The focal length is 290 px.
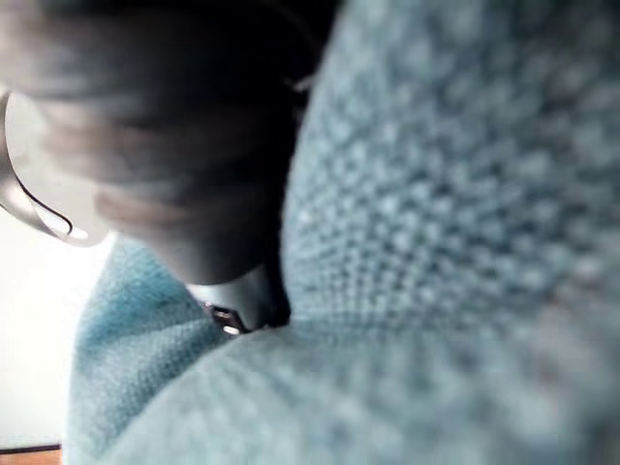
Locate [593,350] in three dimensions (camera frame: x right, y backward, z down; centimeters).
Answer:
(4.2, -4.2, 1.5)

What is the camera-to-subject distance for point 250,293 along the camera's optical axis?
80mm

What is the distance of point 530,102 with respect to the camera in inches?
1.68

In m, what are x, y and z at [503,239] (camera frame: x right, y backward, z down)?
(0.034, -0.049, -0.001)

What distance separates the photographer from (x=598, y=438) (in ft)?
0.126

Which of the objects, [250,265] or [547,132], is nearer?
[547,132]

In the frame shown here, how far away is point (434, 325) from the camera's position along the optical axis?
5.5cm

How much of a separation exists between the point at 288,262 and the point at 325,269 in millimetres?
10

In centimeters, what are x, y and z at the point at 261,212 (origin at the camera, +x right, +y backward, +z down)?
(-1.0, -6.9, -0.7)

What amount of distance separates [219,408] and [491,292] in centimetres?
6.0

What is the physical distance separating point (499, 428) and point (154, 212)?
0.075m

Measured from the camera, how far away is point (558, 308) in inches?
1.82

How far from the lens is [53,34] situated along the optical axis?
47mm

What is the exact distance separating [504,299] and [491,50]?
0.128ft

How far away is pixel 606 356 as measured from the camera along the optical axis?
4.1cm

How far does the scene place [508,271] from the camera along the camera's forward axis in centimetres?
5.0

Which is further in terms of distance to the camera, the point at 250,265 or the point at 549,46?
the point at 250,265

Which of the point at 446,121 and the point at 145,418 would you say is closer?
the point at 446,121

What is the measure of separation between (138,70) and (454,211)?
0.059 metres

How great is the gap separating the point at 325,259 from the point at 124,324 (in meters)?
0.068

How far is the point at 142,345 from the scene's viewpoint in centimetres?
8.8
